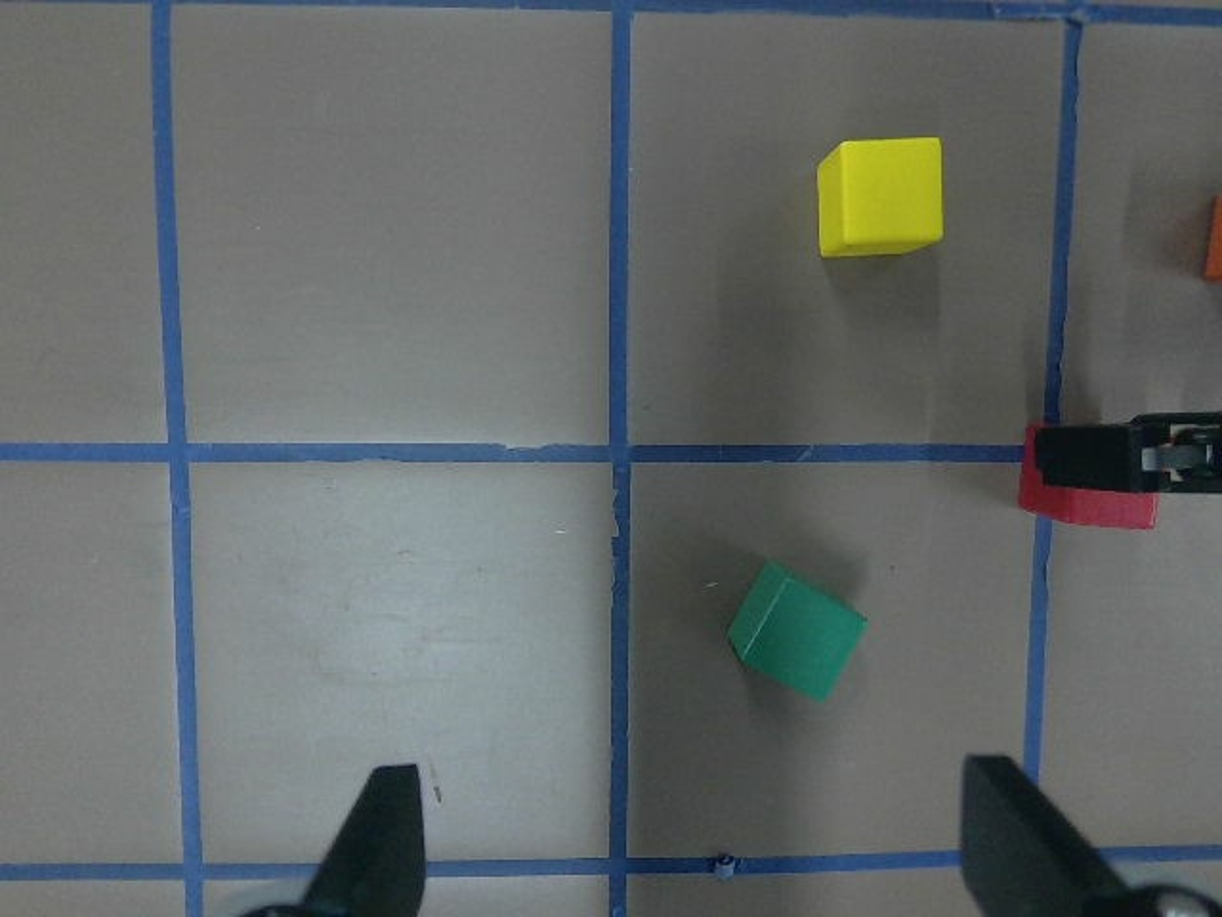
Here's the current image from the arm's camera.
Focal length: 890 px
Should a person facing the camera turn left to look at the red block at (1066,505)?
yes

Suppose a tracker confused the two and placed the green block at (795,635) at the red block at (1066,505)'s location. In the image, is its error toward the left or right?
right

Compared with the spot now at the image centre, does the green block at (795,635) slip out of the picture later or earlier when the camera turns right?
later

